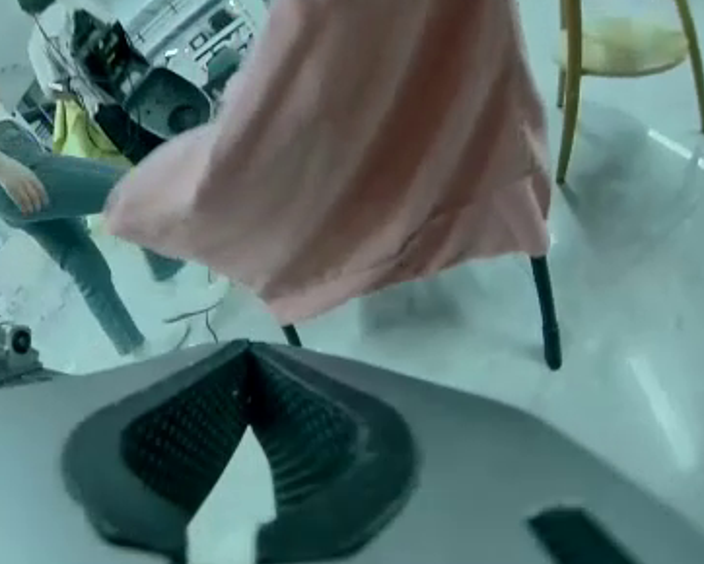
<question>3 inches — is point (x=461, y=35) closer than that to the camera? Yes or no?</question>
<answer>no</answer>
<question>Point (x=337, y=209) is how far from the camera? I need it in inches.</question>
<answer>10.4</answer>
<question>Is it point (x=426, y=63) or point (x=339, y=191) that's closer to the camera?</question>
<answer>point (x=426, y=63)</answer>
